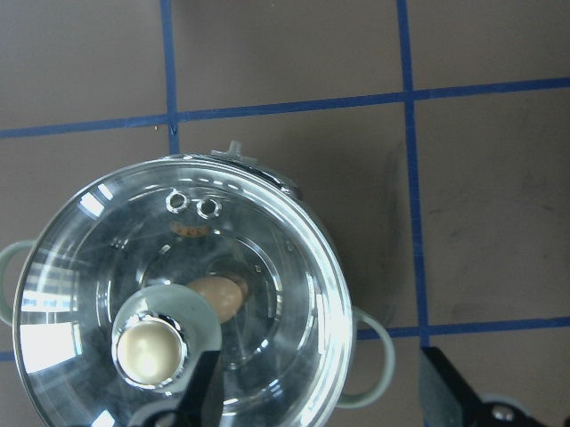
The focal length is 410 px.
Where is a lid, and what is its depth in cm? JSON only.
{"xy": [181, 260], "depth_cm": 37.6}
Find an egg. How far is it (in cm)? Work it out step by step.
Position in the image: (220, 291)
Edges: (204, 276), (236, 312)
Size in pixels = √((236 − 204)² + (312 − 276)²) = 48 px
Physical size ≈ 4.2 cm
Depth = focal length × physical size ÷ size in pixels = 410 × 4.2 ÷ 48 = 35.9 cm
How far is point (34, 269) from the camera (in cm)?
29.2
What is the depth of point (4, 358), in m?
0.432
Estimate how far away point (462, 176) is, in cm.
41.0
